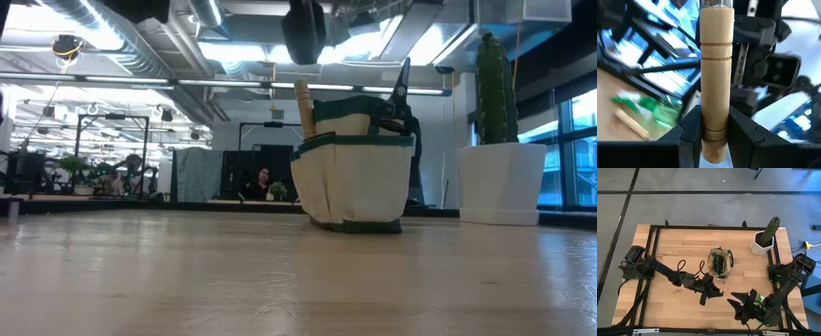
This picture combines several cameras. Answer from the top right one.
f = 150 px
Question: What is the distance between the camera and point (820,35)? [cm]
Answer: It's roughly 286.3 centimetres from the lens.

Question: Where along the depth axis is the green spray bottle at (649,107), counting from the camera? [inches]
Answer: Roughly 16.1 inches from the viewpoint.

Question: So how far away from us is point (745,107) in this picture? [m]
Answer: It's roughly 0.216 metres from the lens.

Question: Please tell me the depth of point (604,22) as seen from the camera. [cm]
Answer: Somewhere near 36.3 centimetres.

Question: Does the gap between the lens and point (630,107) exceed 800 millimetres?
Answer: no

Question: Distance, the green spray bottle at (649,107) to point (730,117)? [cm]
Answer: Around 37.1 centimetres.

